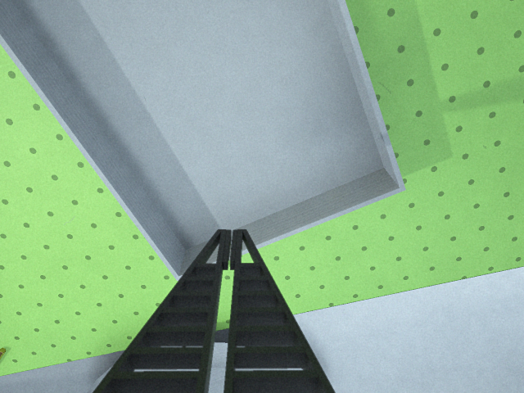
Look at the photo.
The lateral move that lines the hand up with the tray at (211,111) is 0.016 m to the left.
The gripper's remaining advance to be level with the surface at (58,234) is 0.093 m.
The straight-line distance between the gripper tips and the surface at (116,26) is 0.131 m.
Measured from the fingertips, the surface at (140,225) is 0.092 m away.
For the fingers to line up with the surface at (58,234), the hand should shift 0.128 m to the left.
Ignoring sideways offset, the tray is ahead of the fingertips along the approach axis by 0.090 m.
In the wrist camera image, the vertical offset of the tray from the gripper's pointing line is 0.026 m up.
